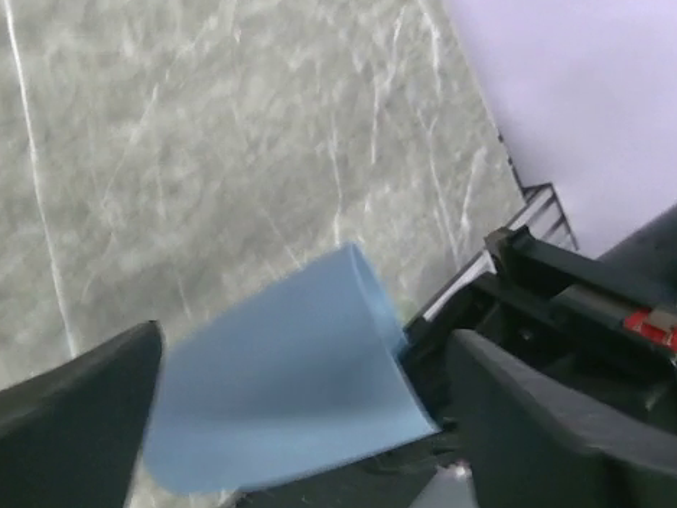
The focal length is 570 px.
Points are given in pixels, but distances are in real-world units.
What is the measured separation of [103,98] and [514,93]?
460 millimetres

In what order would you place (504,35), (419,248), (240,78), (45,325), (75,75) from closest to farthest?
(45,325) < (75,75) < (240,78) < (419,248) < (504,35)

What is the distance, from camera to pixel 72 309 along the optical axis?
332 millimetres

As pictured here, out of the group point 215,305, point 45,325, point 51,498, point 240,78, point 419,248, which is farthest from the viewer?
point 419,248

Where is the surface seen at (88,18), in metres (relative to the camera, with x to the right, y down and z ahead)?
(-0.158, -0.149, 0.356)

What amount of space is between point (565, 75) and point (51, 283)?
0.529m

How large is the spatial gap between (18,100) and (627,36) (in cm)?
52.0

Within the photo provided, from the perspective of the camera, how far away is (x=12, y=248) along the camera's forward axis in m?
0.315

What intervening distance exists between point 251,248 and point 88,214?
0.116m

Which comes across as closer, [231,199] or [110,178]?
[110,178]

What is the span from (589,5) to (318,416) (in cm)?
52.5

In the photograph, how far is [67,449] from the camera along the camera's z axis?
94 millimetres

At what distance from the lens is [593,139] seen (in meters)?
0.613

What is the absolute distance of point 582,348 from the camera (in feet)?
0.617

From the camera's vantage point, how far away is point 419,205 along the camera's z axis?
533 mm

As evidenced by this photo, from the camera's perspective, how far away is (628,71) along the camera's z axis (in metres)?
0.556

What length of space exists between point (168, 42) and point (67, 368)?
333 millimetres

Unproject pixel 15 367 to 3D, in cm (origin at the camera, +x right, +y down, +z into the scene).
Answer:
(-18.2, 6.4, 30.9)

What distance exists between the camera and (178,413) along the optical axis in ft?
0.649

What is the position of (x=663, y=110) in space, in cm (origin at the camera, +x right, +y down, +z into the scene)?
(31.5, -13.9, 55.4)

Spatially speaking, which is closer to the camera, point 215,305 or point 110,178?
point 110,178

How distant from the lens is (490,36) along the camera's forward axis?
0.630 m

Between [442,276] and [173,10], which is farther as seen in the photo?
[442,276]
